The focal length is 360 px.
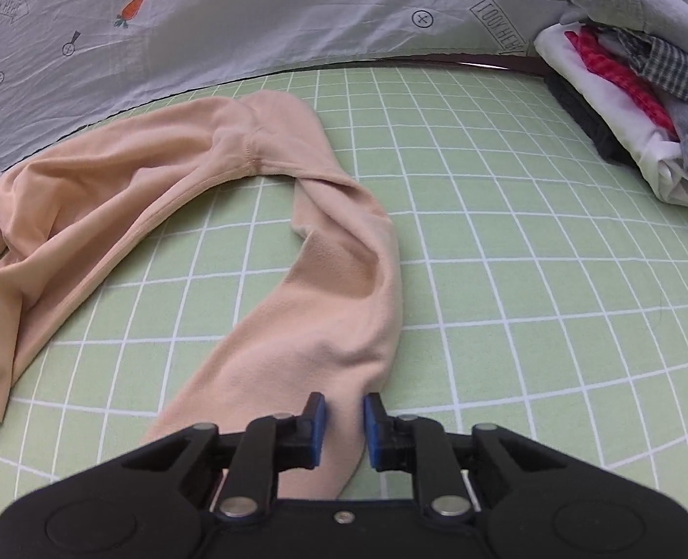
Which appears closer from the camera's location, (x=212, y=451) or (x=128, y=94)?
(x=212, y=451)

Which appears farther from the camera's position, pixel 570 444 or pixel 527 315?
pixel 527 315

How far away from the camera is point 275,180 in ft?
0.939

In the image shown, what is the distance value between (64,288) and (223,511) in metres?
0.255

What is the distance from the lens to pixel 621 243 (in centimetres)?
22.8

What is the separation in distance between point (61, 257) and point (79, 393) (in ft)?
0.347

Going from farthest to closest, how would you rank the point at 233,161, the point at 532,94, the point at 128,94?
the point at 128,94
the point at 532,94
the point at 233,161

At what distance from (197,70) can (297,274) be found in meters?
0.492

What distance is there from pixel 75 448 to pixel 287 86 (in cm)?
46.4

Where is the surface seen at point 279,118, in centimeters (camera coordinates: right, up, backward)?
(-6.2, 15.6, -32.3)

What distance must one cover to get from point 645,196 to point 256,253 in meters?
0.375

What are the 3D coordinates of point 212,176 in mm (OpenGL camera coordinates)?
(-103, 82, -266)

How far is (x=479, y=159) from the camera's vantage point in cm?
29.7

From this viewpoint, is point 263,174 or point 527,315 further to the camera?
point 263,174

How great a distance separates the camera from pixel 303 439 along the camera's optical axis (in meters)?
0.089

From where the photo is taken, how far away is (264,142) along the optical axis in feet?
0.942

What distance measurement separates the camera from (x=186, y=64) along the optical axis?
18.50 inches

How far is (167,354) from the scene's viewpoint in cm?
18.8

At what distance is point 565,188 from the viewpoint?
0.271m

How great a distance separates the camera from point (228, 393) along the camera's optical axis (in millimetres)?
153

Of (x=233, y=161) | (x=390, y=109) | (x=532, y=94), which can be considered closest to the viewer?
(x=233, y=161)

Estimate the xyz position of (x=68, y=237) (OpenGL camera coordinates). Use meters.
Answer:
(-0.202, 0.036, -0.211)

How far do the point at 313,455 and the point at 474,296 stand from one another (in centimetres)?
14.8
